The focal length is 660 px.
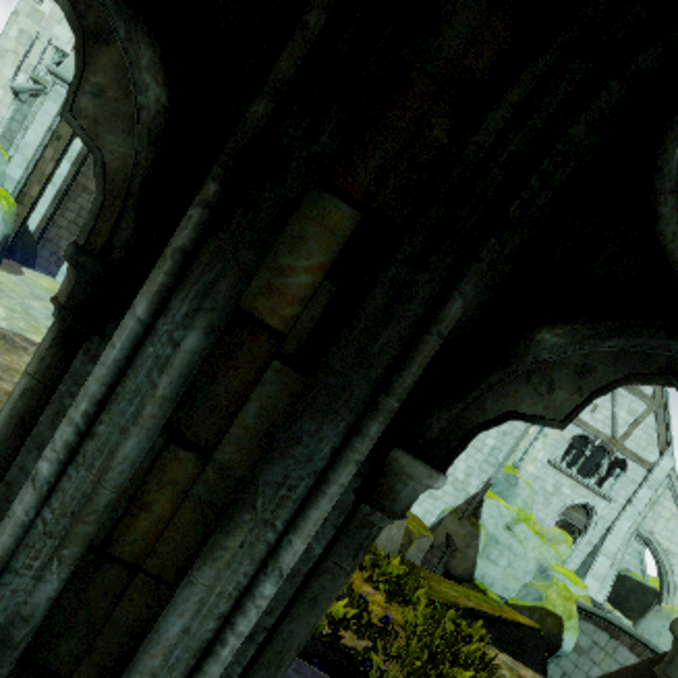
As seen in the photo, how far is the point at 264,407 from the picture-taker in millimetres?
1850

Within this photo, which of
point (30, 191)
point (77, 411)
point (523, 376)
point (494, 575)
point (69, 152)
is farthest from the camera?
point (494, 575)

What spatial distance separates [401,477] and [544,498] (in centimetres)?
3136

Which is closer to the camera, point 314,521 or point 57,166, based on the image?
point 314,521

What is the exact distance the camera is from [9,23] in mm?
44492

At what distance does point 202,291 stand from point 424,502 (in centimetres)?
2543

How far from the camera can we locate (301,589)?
199 centimetres

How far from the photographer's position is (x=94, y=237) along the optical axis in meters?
1.84

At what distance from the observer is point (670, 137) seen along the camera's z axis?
203cm

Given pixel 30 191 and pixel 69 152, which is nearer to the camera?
pixel 30 191

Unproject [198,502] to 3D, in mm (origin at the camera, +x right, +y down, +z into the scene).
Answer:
(-408, 472, 1834)

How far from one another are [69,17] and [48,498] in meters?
1.36

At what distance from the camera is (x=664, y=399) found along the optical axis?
31.7 metres

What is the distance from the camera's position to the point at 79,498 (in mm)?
1721

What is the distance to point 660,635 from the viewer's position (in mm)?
26765

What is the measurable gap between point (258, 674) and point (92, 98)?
1781 mm

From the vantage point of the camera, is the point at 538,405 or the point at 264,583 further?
the point at 538,405

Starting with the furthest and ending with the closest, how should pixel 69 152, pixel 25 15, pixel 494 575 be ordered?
pixel 25 15 > pixel 494 575 > pixel 69 152

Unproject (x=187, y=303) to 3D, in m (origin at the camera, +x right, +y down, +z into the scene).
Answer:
(-0.41, -0.09, 1.74)

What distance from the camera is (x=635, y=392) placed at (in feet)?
104

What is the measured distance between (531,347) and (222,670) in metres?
1.28

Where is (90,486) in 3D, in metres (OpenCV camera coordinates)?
(-0.69, 0.41, 1.72)

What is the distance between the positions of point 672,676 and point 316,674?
12.6 ft
